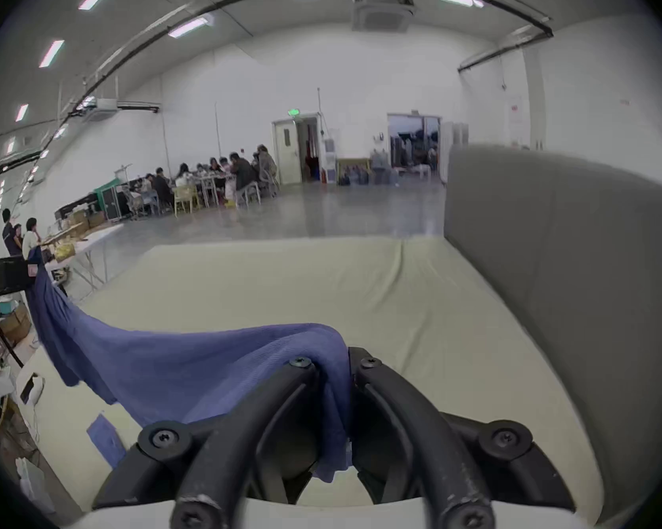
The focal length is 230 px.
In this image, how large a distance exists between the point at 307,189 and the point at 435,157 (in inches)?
167.61

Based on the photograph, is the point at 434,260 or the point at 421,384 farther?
the point at 434,260

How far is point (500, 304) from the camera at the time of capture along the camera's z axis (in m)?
0.63

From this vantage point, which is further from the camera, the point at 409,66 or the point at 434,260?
the point at 409,66

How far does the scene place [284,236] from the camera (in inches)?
110.50

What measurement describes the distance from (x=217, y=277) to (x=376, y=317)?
28.17 inches

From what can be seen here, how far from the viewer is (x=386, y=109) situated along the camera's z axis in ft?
17.69

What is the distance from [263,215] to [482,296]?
12.102ft

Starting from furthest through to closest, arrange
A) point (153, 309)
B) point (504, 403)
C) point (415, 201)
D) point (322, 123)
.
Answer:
1. point (322, 123)
2. point (415, 201)
3. point (153, 309)
4. point (504, 403)

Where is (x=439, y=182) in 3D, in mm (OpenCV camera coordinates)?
(3314, -2474, 6076)

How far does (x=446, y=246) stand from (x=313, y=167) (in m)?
6.36

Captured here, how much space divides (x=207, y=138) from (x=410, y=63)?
6829mm

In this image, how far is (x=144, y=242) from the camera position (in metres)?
3.07

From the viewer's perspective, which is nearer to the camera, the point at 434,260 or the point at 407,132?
the point at 434,260

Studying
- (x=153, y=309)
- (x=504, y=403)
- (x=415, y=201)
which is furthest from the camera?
(x=415, y=201)

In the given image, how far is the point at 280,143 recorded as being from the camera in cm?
612.4

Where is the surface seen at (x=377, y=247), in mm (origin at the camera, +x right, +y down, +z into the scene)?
(231, -83, 1099)

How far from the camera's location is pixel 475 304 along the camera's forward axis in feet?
2.14

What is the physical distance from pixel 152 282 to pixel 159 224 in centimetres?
444.1

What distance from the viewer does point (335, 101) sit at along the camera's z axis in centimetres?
538.8

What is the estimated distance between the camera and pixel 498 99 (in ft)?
15.04

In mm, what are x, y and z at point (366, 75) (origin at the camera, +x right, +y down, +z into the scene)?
(1033, -5452, 4904)

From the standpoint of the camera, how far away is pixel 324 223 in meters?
3.21
